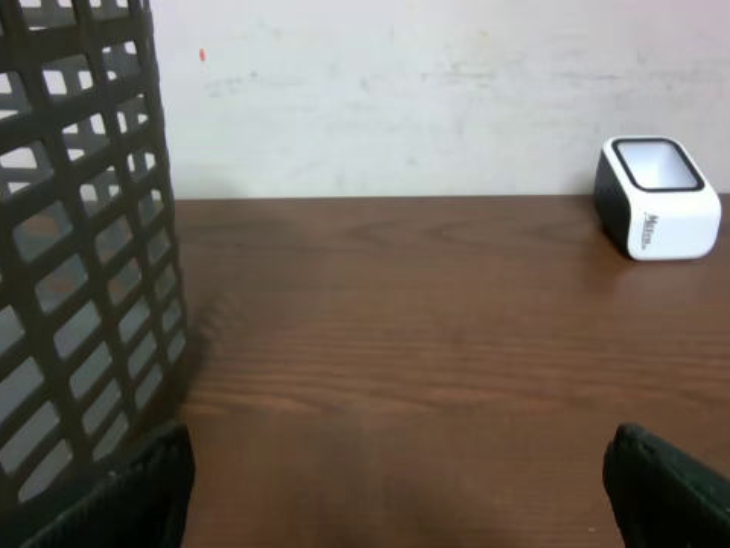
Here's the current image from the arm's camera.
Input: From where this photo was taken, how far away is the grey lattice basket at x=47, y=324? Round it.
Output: 19 centimeters
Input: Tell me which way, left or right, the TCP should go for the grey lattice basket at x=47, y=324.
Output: left
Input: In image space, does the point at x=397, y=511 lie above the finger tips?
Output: no
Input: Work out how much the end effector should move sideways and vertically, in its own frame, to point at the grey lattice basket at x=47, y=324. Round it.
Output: 13 centimeters left and 3 centimeters down
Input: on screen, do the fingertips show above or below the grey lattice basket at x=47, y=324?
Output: below
